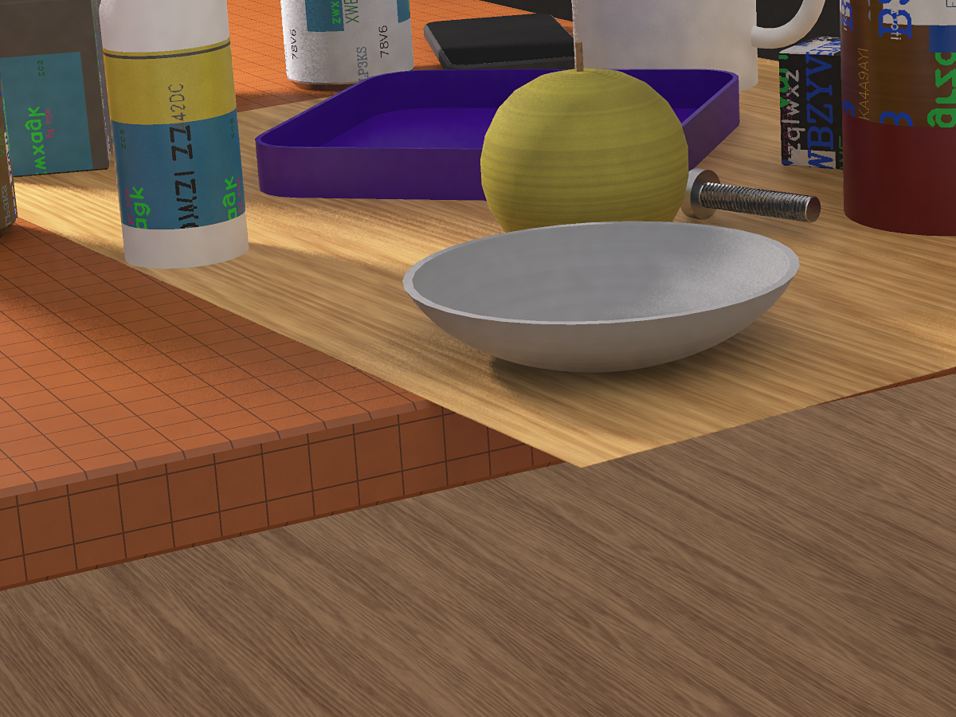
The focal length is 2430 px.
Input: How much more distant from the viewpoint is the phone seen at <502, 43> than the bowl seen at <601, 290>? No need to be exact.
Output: 19 inches
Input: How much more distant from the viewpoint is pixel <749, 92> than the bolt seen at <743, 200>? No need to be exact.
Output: 10 inches
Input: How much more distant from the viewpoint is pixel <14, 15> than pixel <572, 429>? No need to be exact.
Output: 14 inches
